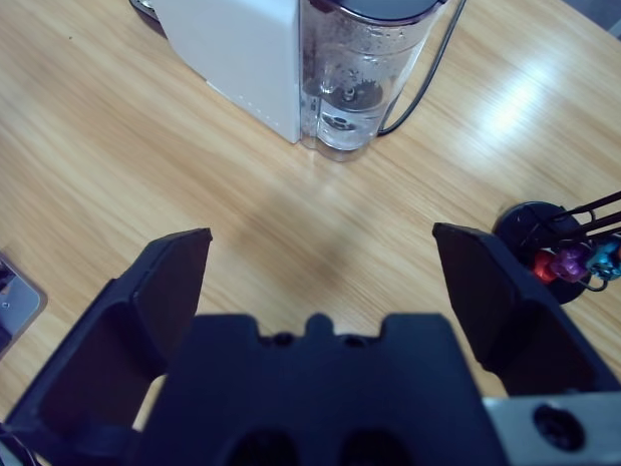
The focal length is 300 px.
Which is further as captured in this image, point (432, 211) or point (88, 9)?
point (88, 9)

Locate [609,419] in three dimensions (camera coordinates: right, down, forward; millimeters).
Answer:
(46, 29, 42)

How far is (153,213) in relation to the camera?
0.308 meters

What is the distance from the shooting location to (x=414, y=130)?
343mm

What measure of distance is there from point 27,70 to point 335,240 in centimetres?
40.3

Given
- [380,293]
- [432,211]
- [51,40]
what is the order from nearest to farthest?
[380,293] < [432,211] < [51,40]

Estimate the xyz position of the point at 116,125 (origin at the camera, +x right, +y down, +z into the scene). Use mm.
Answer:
(-209, -116, 330)

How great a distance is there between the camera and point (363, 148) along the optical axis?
1.041ft

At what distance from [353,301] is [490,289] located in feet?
0.719

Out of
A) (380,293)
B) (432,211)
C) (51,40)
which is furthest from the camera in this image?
(51,40)

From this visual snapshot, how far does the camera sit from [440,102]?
1.159 feet

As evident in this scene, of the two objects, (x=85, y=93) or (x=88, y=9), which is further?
(x=88, y=9)

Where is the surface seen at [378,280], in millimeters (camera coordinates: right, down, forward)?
(70, 48, 301)

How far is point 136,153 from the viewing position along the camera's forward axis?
32.3 cm

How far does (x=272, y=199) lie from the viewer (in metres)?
0.317

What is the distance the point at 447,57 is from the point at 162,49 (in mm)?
342

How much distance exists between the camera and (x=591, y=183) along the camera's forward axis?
0.336 m

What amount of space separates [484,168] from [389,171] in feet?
0.359

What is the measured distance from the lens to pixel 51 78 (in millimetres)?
341

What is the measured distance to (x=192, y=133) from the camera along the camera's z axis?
331 mm

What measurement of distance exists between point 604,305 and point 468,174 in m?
0.202

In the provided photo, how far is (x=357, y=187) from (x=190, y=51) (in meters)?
0.221

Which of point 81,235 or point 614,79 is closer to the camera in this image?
point 81,235
